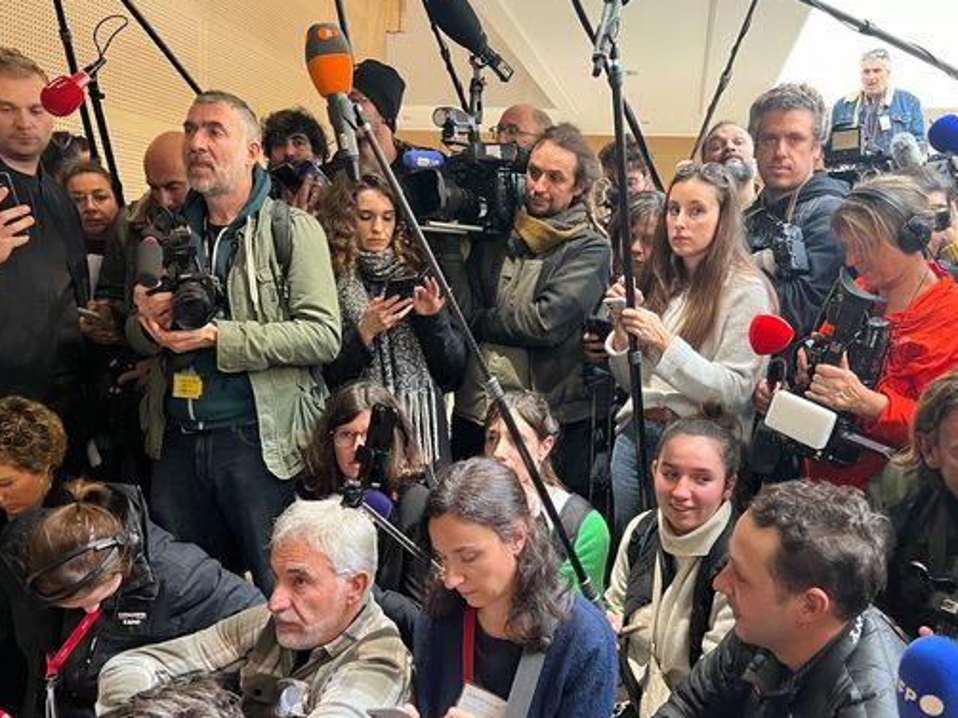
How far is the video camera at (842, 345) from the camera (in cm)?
177.8
